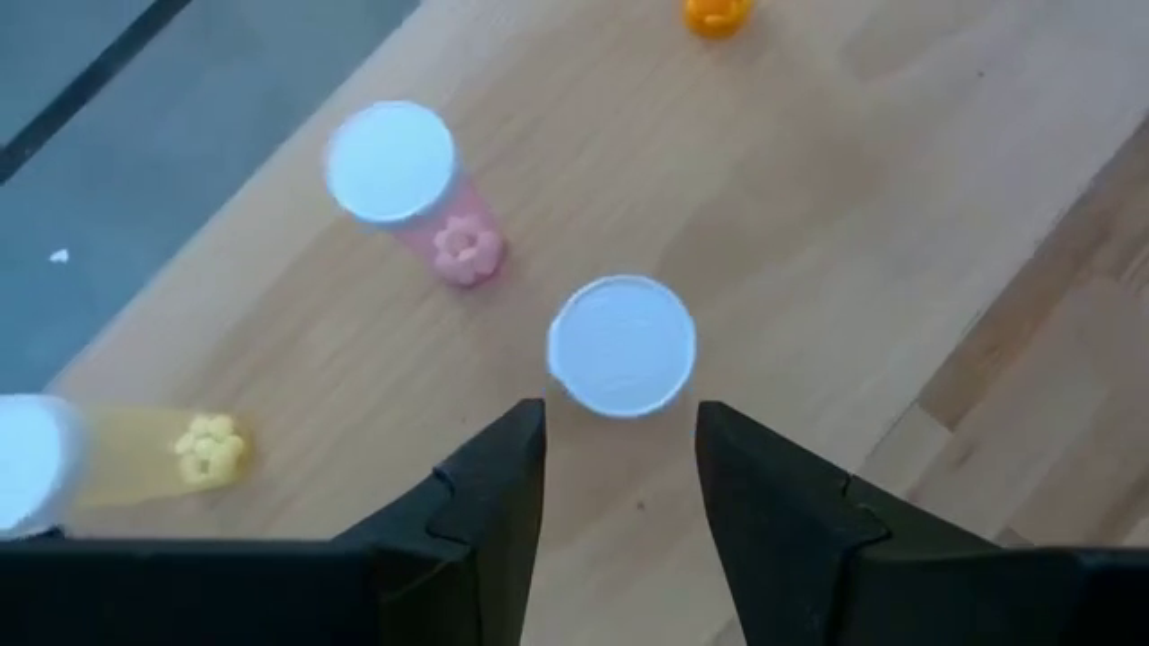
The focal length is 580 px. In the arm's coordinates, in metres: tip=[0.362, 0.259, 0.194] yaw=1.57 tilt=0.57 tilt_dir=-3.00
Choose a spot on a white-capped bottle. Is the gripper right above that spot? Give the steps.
White-capped bottle: pixel (622, 345)
Where the gripper would land: (632, 429)
Gap right in the image ≈ -0.001 m
Gap up in the image ≈ 0.014 m
Image right, in the arm's axes = (cos(yaw), sin(yaw)) = (cos(1.57), sin(1.57)) = (0.001, 1.000)
Image up, in the arm's axes = (-sin(yaw), cos(yaw)) = (-1.000, 0.001)
Move = gap right × image right + gap up × image up = -0.001 × (0.001, 1.000) + 0.014 × (-1.000, 0.001) = (-0.014, -0.001) m
New position = tip + move = (0.362, 0.259) + (-0.014, -0.001) = (0.348, 0.258) m
Distance to move = √((-0.014)² + (-0.001)²) = 0.014 m
Lined up (within 0.02 m)? 0.014 < 0.02, so yes
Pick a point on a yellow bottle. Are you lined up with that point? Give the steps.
Yellow bottle: pixel (108, 454)
Where the gripper would land: (632, 429)
Gap right in the image ≈ -0.111 m
Gap up in the image ≈ -0.005 m
Image right, in the arm's axes = (cos(yaw), sin(yaw)) = (cos(1.57), sin(1.57)) = (0.001, 1.000)
Image up, in the arm's axes = (-sin(yaw), cos(yaw)) = (-1.000, 0.001)
Move = gap right × image right + gap up × image up = -0.111 × (0.001, 1.000) + (-0.005) × (-1.000, 0.001) = (0.005, -0.111) m
New position = tip + move = (0.362, 0.259) + (0.005, -0.111) = (0.367, 0.148) m
Distance to move = √(0.005² + (-0.111)²) = 0.111 m
Lined up (within 0.02 m)? 0.111 ≥ 0.02, so no
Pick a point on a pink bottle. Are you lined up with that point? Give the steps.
Pink bottle: pixel (417, 189)
Where the gripper would land: (632, 429)
Gap right in the image ≈ -0.041 m
Gap up in the image ≈ 0.046 m
Image right, in the arm's axes = (cos(yaw), sin(yaw)) = (cos(1.57), sin(1.57)) = (0.001, 1.000)
Image up, in the arm's axes = (-sin(yaw), cos(yaw)) = (-1.000, 0.001)
Move = gap right × image right + gap up × image up = -0.041 × (0.001, 1.000) + 0.046 × (-1.000, 0.001) = (-0.046, -0.041) m
New position = tip + move = (0.362, 0.259) + (-0.046, -0.041) = (0.316, 0.218) m
Distance to move = √((-0.046)² + (-0.041)²) = 0.062 m
Lined up (within 0.02 m)? 0.062 ≥ 0.02, so no
